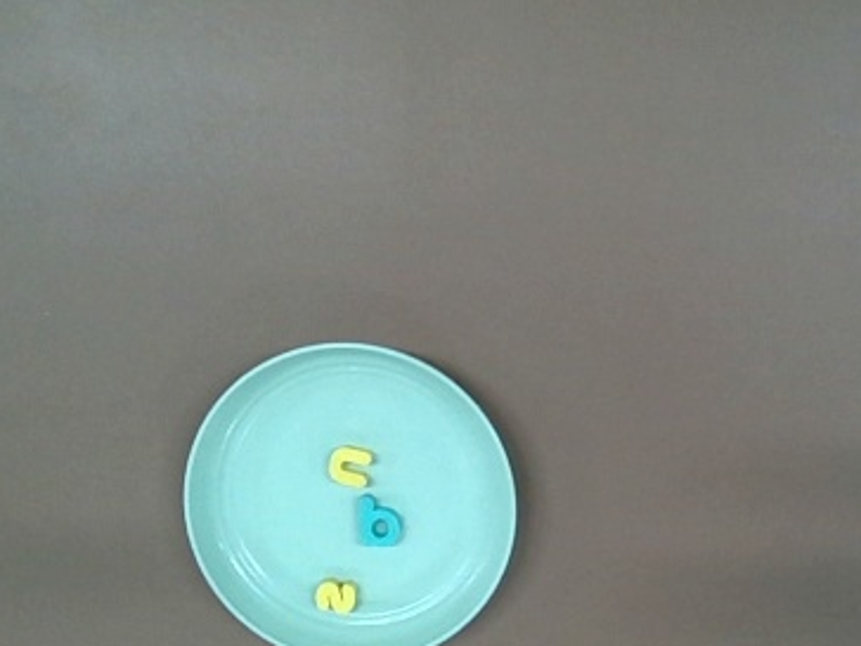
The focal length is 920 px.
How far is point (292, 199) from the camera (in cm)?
53.9
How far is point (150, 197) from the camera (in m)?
0.541
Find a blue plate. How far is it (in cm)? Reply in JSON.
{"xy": [285, 524], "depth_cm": 56.7}
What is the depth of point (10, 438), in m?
0.569
